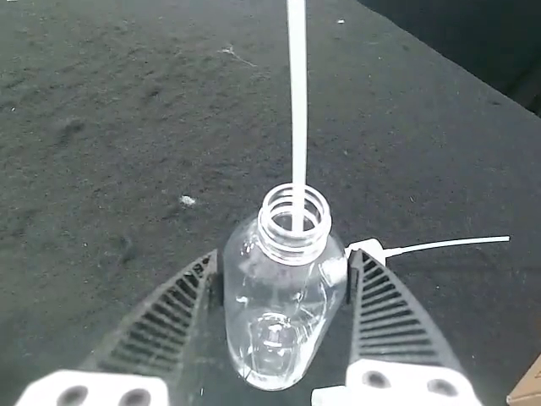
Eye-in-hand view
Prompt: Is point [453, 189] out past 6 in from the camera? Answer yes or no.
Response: yes

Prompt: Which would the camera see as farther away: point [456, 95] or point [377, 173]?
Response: point [456, 95]

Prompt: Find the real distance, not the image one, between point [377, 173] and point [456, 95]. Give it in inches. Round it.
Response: 6

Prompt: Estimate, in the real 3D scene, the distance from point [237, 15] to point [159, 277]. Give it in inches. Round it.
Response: 12

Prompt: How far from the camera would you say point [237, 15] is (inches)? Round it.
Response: 16

